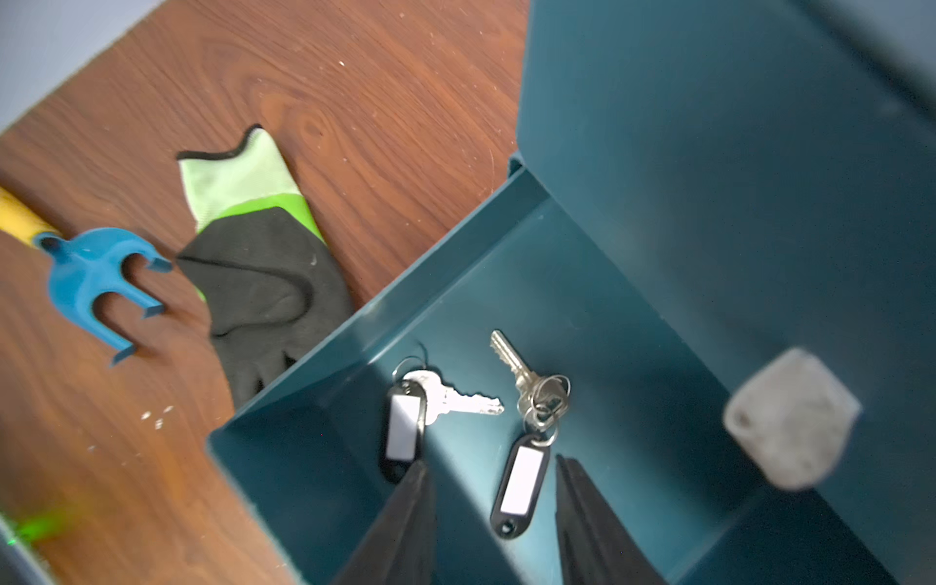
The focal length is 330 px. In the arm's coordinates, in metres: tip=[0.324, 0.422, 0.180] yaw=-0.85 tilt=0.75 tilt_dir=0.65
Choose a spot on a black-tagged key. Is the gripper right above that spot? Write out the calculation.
Black-tagged key: pixel (521, 481)
Going straight down, the gripper lands at: (467, 441)
Error right in the picture ≈ 0.028 m
Error up in the picture ≈ -0.018 m
Picture right, in the arm's axes = (cos(yaw), sin(yaw)) = (cos(-0.85), sin(-0.85)) = (0.660, -0.751)
Picture up, in the arm's axes = (-sin(yaw), cos(yaw)) = (0.751, 0.660)
Move = error right × picture right + error up × picture up = 0.028 × (0.660, -0.751) + (-0.018) × (0.751, 0.660) = (0.005, -0.033) m
New position = tip + move = (0.324, 0.422) + (0.005, -0.033) = (0.329, 0.389) m
Length of the move = √(0.005² + (-0.033)²) = 0.033 m
Lined up (within 0.02 m)? 0.033 ≥ 0.02, so no
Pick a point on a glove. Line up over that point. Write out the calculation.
Glove: pixel (263, 283)
Going straight down, the gripper lands at: (467, 441)
Error right in the picture ≈ -0.157 m
Error up in the picture ≈ 0.098 m
Picture right, in the arm's axes = (cos(yaw), sin(yaw)) = (cos(-0.85), sin(-0.85)) = (0.660, -0.751)
Picture up, in the arm's axes = (-sin(yaw), cos(yaw)) = (0.751, 0.660)
Move = error right × picture right + error up × picture up = -0.157 × (0.660, -0.751) + 0.098 × (0.751, 0.660) = (-0.030, 0.183) m
New position = tip + move = (0.324, 0.422) + (-0.030, 0.183) = (0.294, 0.605) m
Length of the move = √((-0.030)² + 0.183²) = 0.185 m
Lined up already (within 0.02 m)? 0.185 ≥ 0.02, so no
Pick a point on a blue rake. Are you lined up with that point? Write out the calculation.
Blue rake: pixel (97, 273)
Going straight down, the gripper lands at: (467, 441)
Error right in the picture ≈ -0.279 m
Error up in the picture ≈ 0.102 m
Picture right, in the arm's axes = (cos(yaw), sin(yaw)) = (cos(-0.85), sin(-0.85)) = (0.660, -0.751)
Picture up, in the arm's axes = (-sin(yaw), cos(yaw)) = (0.751, 0.660)
Move = error right × picture right + error up × picture up = -0.279 × (0.660, -0.751) + 0.102 × (0.751, 0.660) = (-0.108, 0.277) m
New position = tip + move = (0.324, 0.422) + (-0.108, 0.277) = (0.216, 0.699) m
Length of the move = √((-0.108)² + 0.277²) = 0.297 m
Lined up (within 0.02 m)? 0.297 ≥ 0.02, so no
